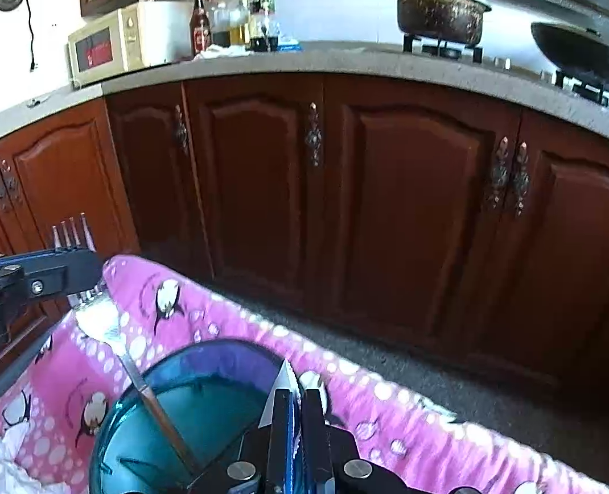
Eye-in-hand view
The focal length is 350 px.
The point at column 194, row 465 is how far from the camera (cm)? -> 16.3cm
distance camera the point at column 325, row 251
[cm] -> 91.7cm
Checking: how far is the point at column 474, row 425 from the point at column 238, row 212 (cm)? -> 86.3cm
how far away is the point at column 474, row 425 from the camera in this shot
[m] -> 0.215m
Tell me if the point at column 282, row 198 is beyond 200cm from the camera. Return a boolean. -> false
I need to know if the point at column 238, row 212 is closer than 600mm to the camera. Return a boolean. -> false
